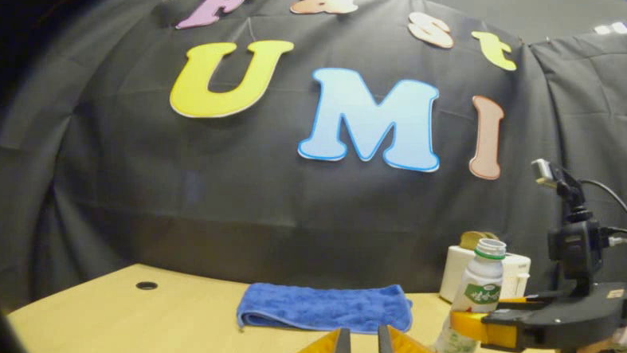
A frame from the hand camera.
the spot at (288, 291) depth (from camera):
52.4 centimeters
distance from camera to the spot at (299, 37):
78.7 centimeters
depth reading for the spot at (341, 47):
79.7 centimeters
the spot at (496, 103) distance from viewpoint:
78.5 centimeters
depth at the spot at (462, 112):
75.5 centimeters
